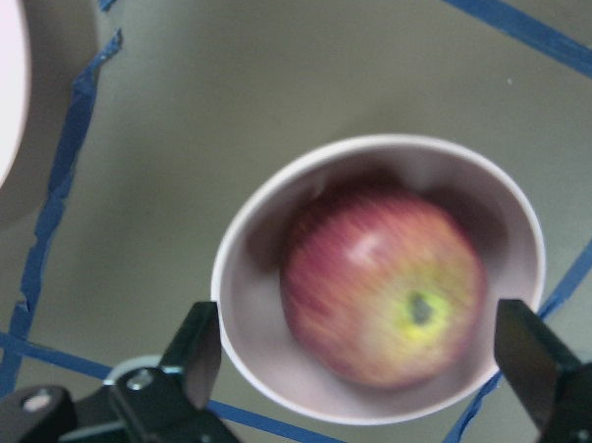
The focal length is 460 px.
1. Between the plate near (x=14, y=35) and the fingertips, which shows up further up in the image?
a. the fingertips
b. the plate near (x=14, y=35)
b
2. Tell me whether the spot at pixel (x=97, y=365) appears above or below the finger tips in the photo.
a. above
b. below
b
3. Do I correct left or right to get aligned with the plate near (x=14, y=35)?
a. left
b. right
a
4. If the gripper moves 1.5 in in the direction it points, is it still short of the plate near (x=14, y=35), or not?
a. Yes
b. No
b
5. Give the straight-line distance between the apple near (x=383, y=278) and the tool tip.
1.8 cm
